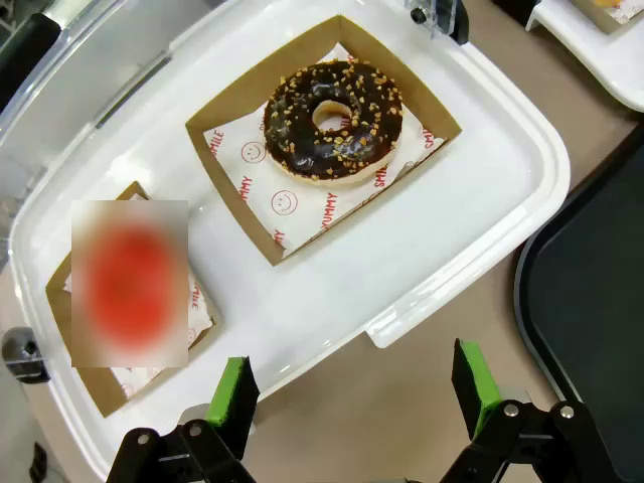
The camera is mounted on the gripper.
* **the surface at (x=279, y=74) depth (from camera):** 25.3 cm
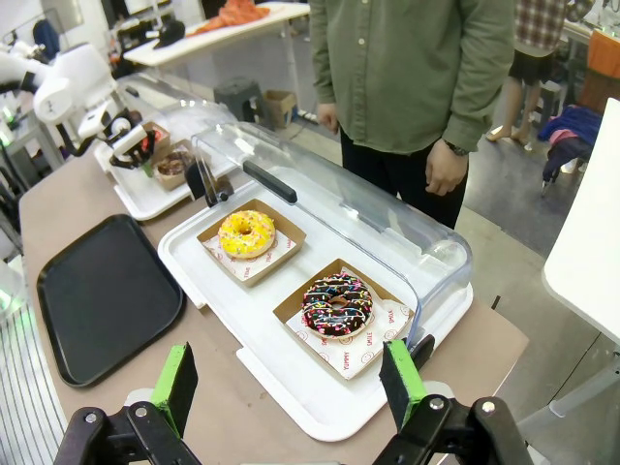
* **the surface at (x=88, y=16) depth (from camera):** 310.3 cm
